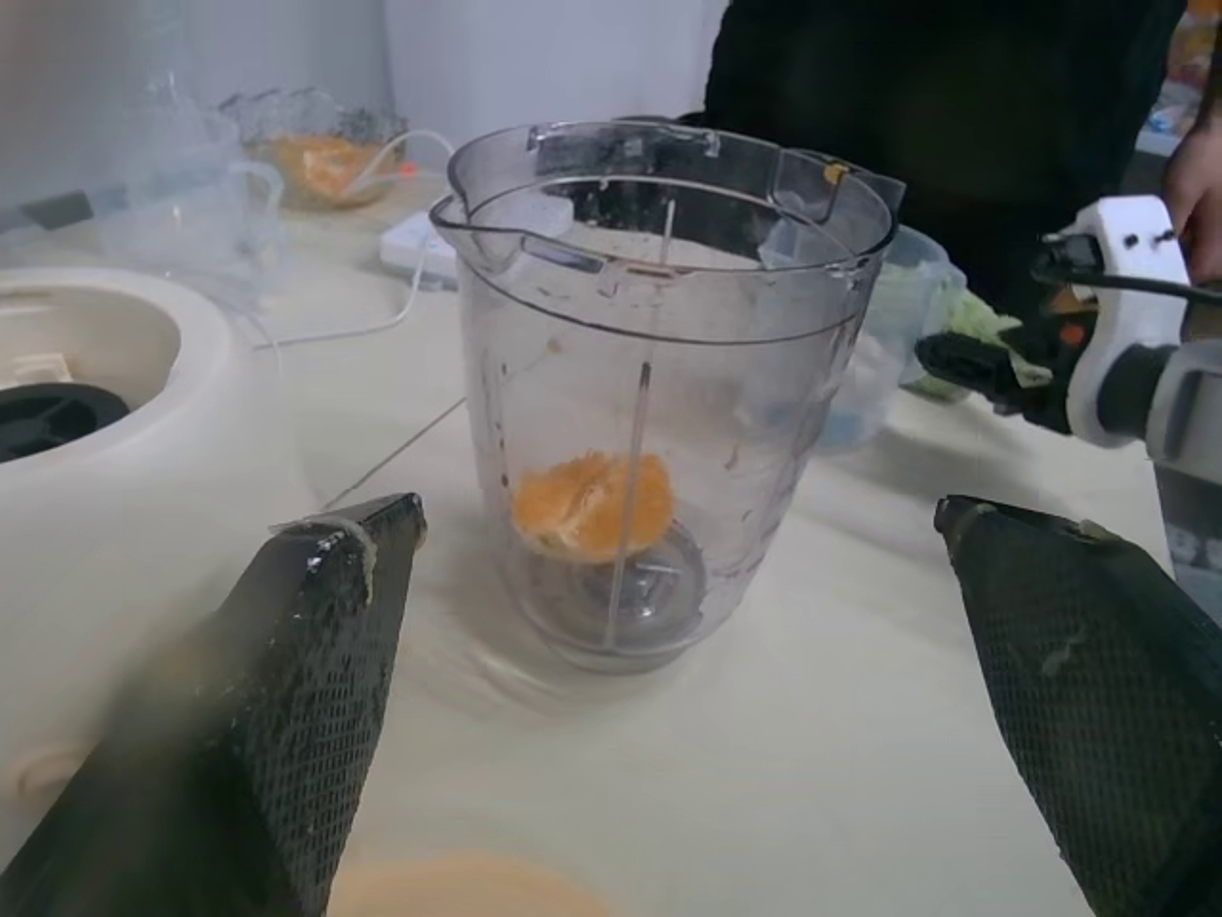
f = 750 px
From end to end, how long is the jar at pixel 659,383?
(a) 10.5 centimetres
(b) 31.6 centimetres
(c) 18.3 centimetres
(c)
Teleop here, how wide is the jar at pixel 659,383 so I can set the jaws?
(a) 2.9 centimetres
(b) 4.6 centimetres
(c) 11.4 centimetres
(d) 7.2 centimetres
(c)
Compare the depth of the jar at pixel 659,383 and the segment at pixel 594,505. Which is farther?
(a) the segment
(b) the jar
(a)
